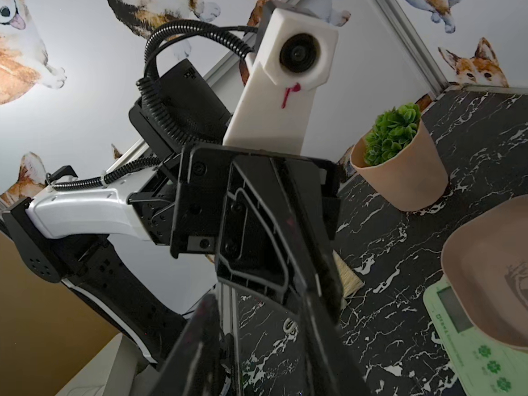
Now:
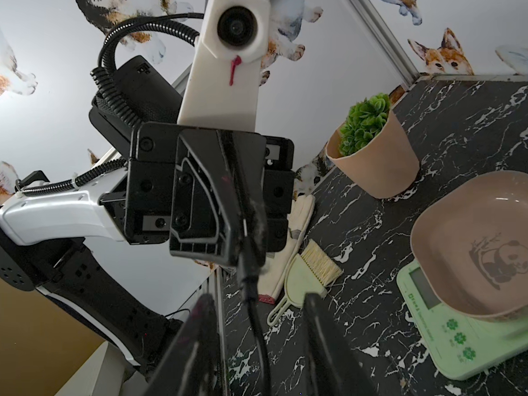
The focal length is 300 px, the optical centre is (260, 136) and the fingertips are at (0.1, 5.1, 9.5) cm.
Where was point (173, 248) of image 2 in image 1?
[222, 275]
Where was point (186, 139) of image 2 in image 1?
[241, 168]
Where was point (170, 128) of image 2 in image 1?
[223, 153]
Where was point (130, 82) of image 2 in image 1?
[173, 91]
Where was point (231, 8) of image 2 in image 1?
[296, 35]
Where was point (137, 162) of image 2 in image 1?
[188, 186]
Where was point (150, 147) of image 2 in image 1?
[202, 171]
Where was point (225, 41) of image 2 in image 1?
[285, 67]
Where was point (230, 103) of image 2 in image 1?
[279, 126]
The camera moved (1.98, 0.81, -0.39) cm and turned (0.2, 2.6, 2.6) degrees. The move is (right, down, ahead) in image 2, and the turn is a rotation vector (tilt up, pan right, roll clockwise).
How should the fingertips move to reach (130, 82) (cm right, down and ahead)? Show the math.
In image 1: (173, 91)
Lens distortion: small
Without the rotation = (173, 91) rotated by (-0.2, -2.6, -2.6) degrees = (156, 96)
Parallax in x = 156 − 130 = 26 px
Pixels from centre = 156 − 260 = -104 px
Depth = (focal length × move right − pixels from centre × move ahead) / parallax = (300 × 1.98 − (-104) × (-0.39)) / 26 = (594 − 40.56) / 26 = 553.44 / 26 = 21.3 cm
Right of the camera ≈ -9.2 cm
Down from the camera ≈ -3.6 cm
From the fingertips = (right, down, depth) − fingertips = (-9.2, -3.6, 21.3) − (0.1, 5.1, 9.5) = (-9.3, -8.7, 11.8) cm
Is that point where the fingertips would close? no
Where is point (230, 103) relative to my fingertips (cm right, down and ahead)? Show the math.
In image 1: (279, 126)
Lens distortion: small
Without the rotation = (279, 126) rotated by (-0.2, -2.6, -2.6) degrees = (265, 127)
Parallax in x = 265 − 230 = 35 px
Pixels from centre = 265 − 260 = 5 px
Depth = (focal length × move right − pixels from centre × move ahead) / parallax = (300 × 1.98 − 5 × (-0.39)) / 35 = (594 − (-1.95)) / 35 = 595.95 / 35 = 17.0 cm
Right of the camera ≈ -1.7 cm
Down from the camera ≈ -1.7 cm
From the fingertips = (right, down, depth) − fingertips = (-1.7, -1.7, 17.0) − (0.1, 5.1, 9.5) = (-1.8, -6.8, 7.5) cm
Is that point where the fingertips would close? no
